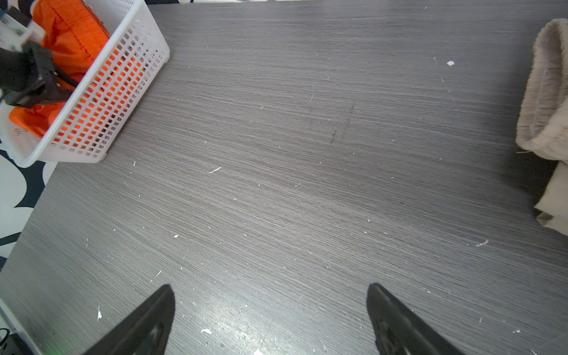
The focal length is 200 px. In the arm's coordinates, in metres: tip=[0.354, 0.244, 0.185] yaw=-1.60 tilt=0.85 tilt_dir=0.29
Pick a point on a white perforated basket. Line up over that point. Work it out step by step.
White perforated basket: pixel (77, 139)
Spot straight below the gripper: (315, 267)
Error right in the image ≈ -0.391 m
Error up in the image ≈ 0.197 m
Image right, in the arm's axes = (cos(yaw), sin(yaw)) = (cos(-1.60), sin(-1.60)) = (-0.029, -1.000)
Image up, in the arm's axes = (-sin(yaw), cos(yaw)) = (1.000, -0.029)
Move = error right * image right + error up * image up = -0.391 * (-0.029, -1.000) + 0.197 * (1.000, -0.029) = (0.208, 0.385) m
New position = tip + move = (0.354, 0.244) + (0.208, 0.385) = (0.562, 0.629) m
Distance to move = sqrt(0.208^2 + 0.385^2) = 0.438 m
Lined up before the move (within 0.02 m)? 0.438 >= 0.02, so no
